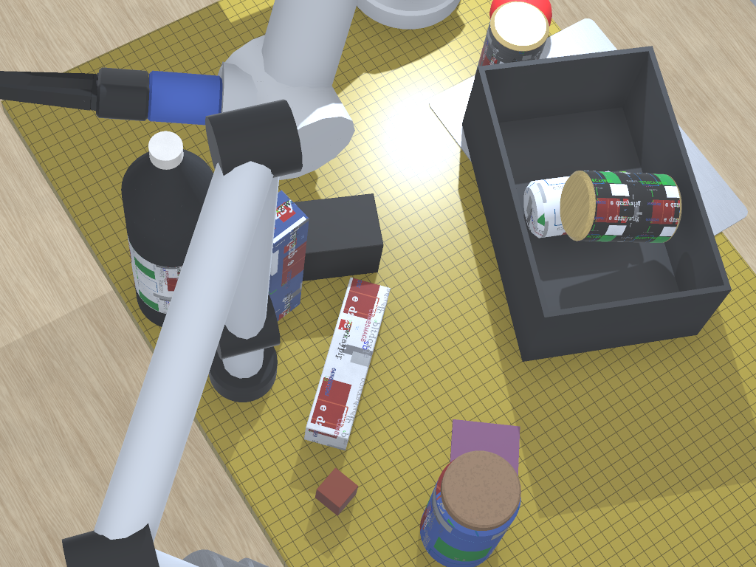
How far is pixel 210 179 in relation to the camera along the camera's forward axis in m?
1.323

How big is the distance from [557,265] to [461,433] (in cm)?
22.8

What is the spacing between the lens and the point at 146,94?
4.841 ft

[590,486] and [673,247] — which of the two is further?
[673,247]

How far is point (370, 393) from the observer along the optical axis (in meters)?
1.510

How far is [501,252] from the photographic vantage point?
156.1 centimetres

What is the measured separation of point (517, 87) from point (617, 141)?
0.151 metres

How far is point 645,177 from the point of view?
150.8cm

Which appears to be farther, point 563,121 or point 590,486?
point 563,121

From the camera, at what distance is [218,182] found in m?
1.024

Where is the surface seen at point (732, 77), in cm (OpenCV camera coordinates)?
(65.6, -38.2, 265.1)

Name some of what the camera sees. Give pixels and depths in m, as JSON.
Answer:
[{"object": "box", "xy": [347, 364], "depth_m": 1.480}, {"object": "cube", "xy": [336, 492], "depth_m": 1.430}]

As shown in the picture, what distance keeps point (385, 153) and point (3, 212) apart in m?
0.994

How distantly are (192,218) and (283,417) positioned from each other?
278 millimetres

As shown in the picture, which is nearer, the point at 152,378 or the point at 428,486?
the point at 152,378

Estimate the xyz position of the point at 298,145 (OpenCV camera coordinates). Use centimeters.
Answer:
(-5.7, -9.9, 103.0)

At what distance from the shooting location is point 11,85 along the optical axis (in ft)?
4.820

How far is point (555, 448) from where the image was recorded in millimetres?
1503
